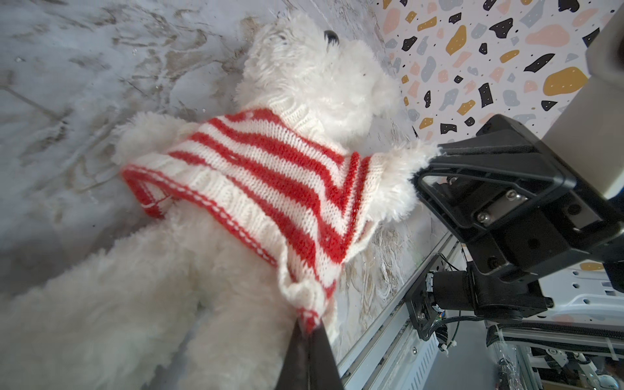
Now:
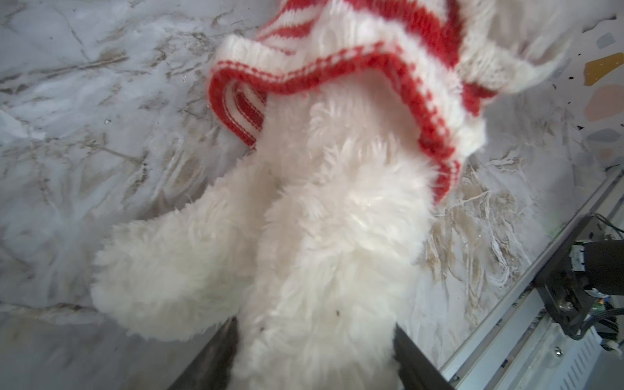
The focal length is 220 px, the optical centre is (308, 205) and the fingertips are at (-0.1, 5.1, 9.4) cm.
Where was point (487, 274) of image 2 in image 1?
[377, 288]
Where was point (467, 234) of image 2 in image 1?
[366, 255]
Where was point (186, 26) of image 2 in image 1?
[146, 4]
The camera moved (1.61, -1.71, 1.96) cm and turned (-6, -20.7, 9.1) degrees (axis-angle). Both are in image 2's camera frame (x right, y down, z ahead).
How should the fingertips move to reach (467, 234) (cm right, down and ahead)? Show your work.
In image 1: (366, 255)
Lens distortion: small, but non-square pixels can throw off triangulation
Estimated depth ≈ 25.1 cm
Right of the camera ≈ 18.2 cm
Down from the camera ≈ 3.1 cm
Offset = (right, down, depth) - fingertips = (18.2, 3.1, 25.1) - (-0.1, 5.1, 9.4) = (18.3, -2.0, 15.7) cm
Between the fingers? no
